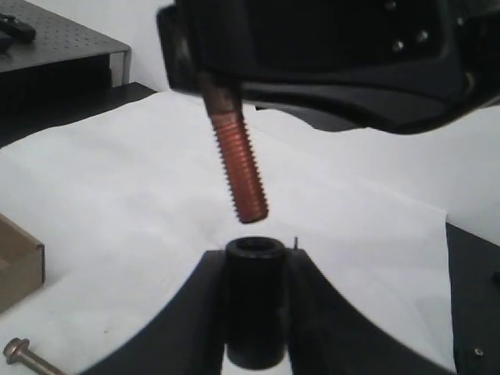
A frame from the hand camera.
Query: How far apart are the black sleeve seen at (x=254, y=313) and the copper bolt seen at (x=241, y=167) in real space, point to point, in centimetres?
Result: 4.0 cm
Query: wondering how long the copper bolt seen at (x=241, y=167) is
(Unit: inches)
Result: 1.6 in
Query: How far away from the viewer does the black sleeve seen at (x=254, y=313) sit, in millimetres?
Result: 106 mm
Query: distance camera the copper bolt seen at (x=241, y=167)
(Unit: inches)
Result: 4.2 in
